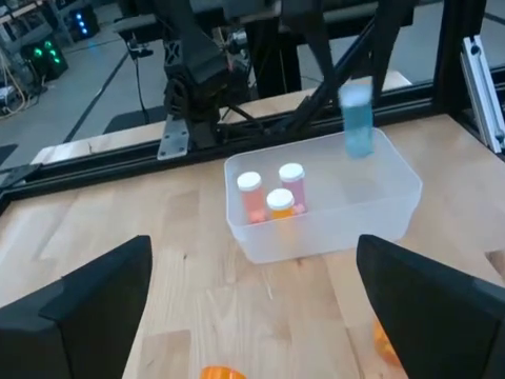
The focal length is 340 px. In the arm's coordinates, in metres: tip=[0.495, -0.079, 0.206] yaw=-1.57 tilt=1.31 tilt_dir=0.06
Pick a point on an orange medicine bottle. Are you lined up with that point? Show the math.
Orange medicine bottle: pixel (280, 198)
Where the gripper would land if lowered straight down: below the picture
Gap right in the picture ≈ 0.016 m
Gap up in the picture ≈ 0.197 m
Picture right, in the arm's axes = (cos(yaw), sin(yaw)) = (cos(-1.57), sin(-1.57)) = (0.001, -1.000)
Picture up, in the arm's axes = (-sin(yaw), cos(yaw)) = (1.000, 0.001)
Move = gap right · picture right + gap up · picture up = 0.016 · (0.001, -1.000) + 0.197 · (1.000, 0.001) = (0.197, -0.016) m
Target = tip + move = (0.495, -0.079) + (0.197, -0.016) = (0.692, -0.095) m
Distance to move = √(0.197² + (-0.016)²) = 0.198 m
Lined up (within 0.02 m)? 0.198 ≥ 0.02, so no
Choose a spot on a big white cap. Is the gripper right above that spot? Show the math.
Big white cap: pixel (291, 173)
Where the gripper would land if lowered straight down: below the picture
Gap right in the picture ≈ 0.034 m
Gap up in the picture ≈ 0.235 m
Picture right, in the arm's axes = (cos(yaw), sin(yaw)) = (cos(-1.57), sin(-1.57)) = (0.001, -1.000)
Picture up, in the arm's axes = (-sin(yaw), cos(yaw)) = (1.000, 0.001)
Move = gap right · picture right + gap up · picture up = 0.034 · (0.001, -1.000) + 0.235 · (1.000, 0.001) = (0.235, -0.034) m
Target = tip + move = (0.495, -0.079) + (0.235, -0.034) = (0.730, -0.113) m
Distance to move = √(0.235² + (-0.034)²) = 0.237 m
Lined up (within 0.02 m)? 0.237 ≥ 0.02, so no
